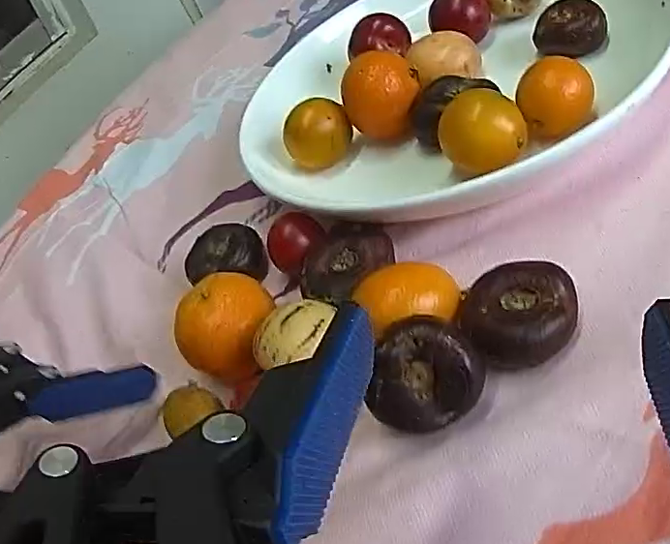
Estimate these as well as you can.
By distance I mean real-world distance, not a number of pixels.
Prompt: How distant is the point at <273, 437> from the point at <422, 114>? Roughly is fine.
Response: 23 cm

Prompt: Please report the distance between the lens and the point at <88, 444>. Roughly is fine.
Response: 28 cm

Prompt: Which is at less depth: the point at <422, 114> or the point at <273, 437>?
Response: the point at <273, 437>

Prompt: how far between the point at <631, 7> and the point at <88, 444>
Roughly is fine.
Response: 38 cm

